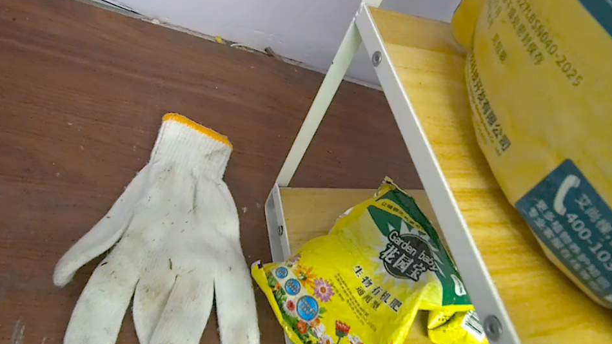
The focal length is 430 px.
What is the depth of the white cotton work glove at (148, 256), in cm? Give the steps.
Real span ≈ 12.6 cm
Edges: (54, 270), (240, 243)
Span in the image = √((240 − 54)² + (270 − 243)²) = 188 px
Distance = focal length × real span / span in the image = 430 × 12.6 / 188 = 28.8 cm
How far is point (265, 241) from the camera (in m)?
0.37
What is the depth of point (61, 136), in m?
0.36
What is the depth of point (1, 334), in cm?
26.3
